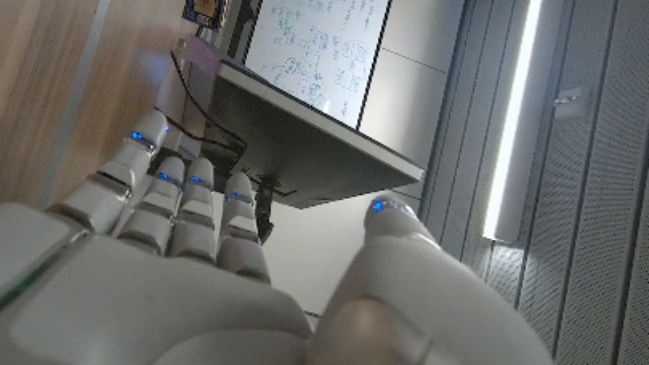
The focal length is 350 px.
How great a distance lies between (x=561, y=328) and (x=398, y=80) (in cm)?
160.6

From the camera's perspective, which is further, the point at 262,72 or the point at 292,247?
the point at 292,247

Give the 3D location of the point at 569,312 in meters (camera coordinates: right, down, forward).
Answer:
(0.892, 0.448, 1.517)

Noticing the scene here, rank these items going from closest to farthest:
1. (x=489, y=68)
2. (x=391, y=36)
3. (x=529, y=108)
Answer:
1. (x=529, y=108)
2. (x=489, y=68)
3. (x=391, y=36)

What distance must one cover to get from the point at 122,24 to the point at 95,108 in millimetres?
72

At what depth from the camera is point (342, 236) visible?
239.8cm

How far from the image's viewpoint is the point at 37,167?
7.95 inches

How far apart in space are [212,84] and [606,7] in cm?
187.6

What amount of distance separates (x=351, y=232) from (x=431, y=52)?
1313mm

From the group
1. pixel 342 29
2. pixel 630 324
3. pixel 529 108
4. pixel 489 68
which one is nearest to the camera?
pixel 630 324

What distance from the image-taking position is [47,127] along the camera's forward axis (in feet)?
0.656

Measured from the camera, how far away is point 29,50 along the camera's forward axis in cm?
16.2

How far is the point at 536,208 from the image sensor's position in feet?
5.837

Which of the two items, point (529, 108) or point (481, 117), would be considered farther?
point (481, 117)

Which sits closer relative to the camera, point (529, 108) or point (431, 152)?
point (529, 108)

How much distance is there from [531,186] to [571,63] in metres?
0.541

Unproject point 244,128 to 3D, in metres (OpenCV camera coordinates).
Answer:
(-0.148, -0.090, 0.624)

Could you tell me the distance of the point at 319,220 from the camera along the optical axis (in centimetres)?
235.2

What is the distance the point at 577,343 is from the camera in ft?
4.807

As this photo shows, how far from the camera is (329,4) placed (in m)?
2.078

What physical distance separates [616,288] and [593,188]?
0.356 metres

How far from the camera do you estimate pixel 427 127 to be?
262.7 cm

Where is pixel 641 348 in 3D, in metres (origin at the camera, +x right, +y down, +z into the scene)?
(0.956, 0.471, 1.295)
